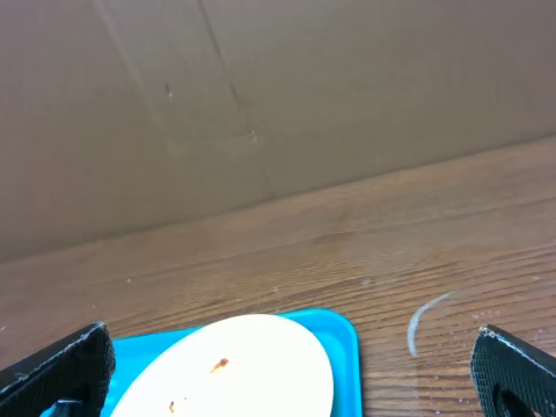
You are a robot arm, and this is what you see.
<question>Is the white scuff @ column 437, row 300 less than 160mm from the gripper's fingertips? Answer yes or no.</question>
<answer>no</answer>
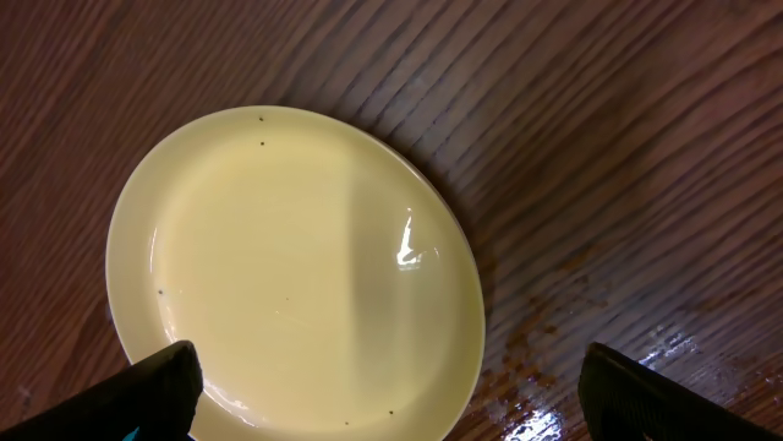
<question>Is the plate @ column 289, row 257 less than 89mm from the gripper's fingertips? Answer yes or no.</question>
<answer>no</answer>
